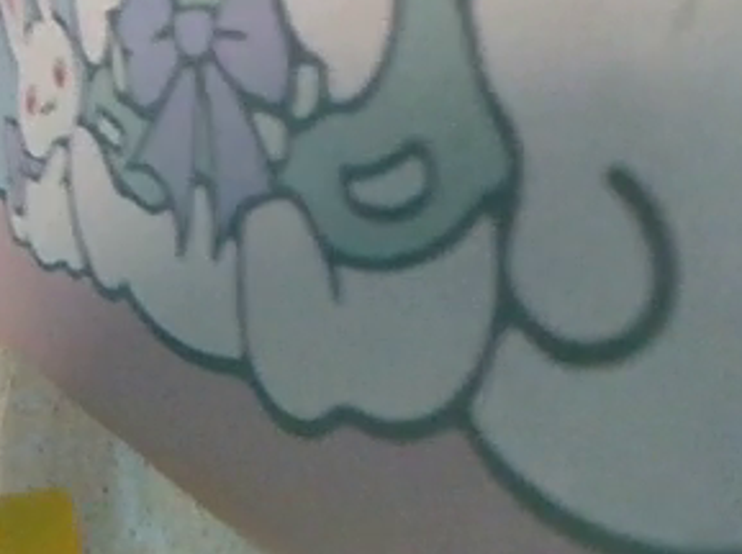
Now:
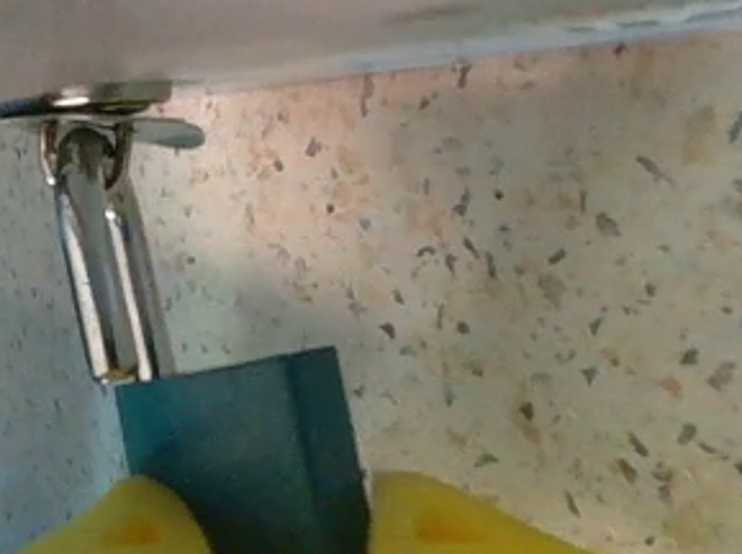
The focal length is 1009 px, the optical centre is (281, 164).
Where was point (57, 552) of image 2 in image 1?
on the gripper
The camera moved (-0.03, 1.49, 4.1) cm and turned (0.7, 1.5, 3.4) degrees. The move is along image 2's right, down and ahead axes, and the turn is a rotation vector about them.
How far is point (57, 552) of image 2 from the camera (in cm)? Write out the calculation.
Match in image 1: it moves with the camera, so can't triangulate
Estimated depth ~ 7.5 cm
